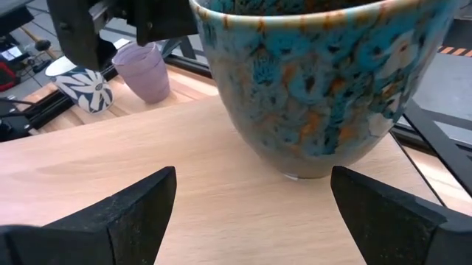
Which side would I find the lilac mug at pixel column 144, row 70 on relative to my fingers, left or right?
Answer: left
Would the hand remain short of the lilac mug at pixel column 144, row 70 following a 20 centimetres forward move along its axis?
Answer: yes
